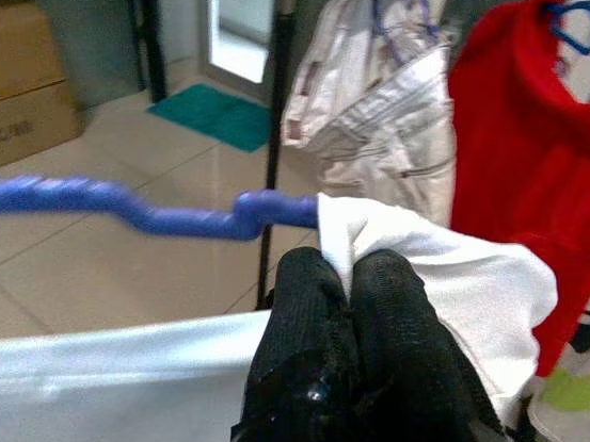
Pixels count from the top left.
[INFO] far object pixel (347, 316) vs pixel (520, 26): Pixel (520, 26)
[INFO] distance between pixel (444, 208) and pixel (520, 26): 23.4 cm
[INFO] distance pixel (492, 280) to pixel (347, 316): 6.2 cm
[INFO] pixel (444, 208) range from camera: 48.6 cm
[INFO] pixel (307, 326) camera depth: 6.4 cm
